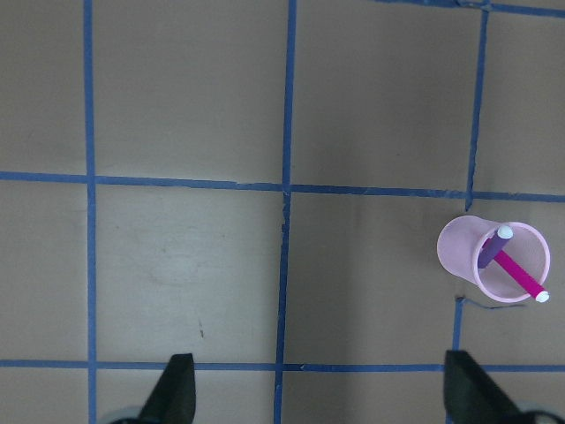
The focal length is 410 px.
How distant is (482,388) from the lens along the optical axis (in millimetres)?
119

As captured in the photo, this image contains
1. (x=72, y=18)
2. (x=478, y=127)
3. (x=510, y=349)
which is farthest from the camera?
(x=510, y=349)

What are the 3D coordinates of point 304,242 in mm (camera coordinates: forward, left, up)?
(532, -25, -37)

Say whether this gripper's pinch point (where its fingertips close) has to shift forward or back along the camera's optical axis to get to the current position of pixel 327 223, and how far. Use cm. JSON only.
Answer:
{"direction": "forward", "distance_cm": 37.1}

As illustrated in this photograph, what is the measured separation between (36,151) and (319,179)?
34.7cm

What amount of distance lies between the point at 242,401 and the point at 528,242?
41.0cm

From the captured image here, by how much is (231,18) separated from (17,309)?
44.8 cm

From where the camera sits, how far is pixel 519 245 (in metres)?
0.492

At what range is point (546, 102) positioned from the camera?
0.538 m

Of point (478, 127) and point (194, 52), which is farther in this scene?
point (478, 127)

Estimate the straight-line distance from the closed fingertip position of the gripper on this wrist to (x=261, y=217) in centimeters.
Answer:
37.0

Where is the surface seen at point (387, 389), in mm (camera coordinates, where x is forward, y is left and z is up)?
(563, -140, -242)

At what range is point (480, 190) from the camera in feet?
1.783

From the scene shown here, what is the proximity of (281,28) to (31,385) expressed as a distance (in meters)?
0.551

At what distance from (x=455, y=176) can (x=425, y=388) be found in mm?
294

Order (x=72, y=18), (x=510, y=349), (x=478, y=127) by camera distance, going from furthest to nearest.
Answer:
(x=510, y=349) → (x=478, y=127) → (x=72, y=18)

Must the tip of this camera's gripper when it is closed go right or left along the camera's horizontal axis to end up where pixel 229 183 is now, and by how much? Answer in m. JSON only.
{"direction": "left", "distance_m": 0.082}

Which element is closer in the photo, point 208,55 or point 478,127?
point 208,55

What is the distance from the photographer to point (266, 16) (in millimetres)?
498

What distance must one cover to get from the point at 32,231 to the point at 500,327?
0.629m

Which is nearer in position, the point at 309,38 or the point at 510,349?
the point at 309,38

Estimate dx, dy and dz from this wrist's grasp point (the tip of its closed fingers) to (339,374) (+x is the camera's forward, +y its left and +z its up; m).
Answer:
(0.394, -0.061, -0.160)

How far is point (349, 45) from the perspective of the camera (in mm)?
510

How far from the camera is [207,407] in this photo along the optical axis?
1.788 ft

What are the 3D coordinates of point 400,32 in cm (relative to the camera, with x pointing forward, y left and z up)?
(51.3, -14.5, 22.7)

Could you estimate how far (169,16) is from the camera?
490mm

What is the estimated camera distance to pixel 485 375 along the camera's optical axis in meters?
0.125
